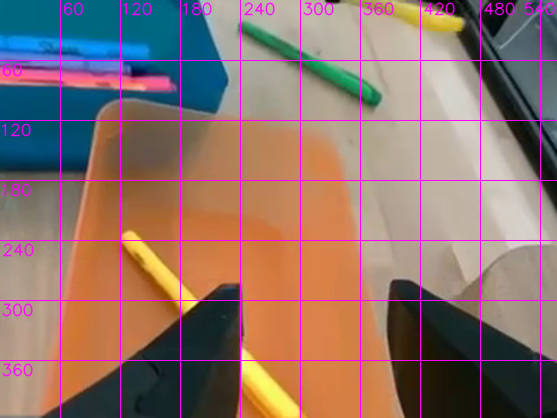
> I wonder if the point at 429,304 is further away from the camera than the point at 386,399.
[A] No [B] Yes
A
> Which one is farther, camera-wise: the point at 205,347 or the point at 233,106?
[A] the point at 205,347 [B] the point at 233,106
B
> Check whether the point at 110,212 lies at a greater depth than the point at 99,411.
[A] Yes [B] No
A
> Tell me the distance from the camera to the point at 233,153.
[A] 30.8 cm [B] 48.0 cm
A
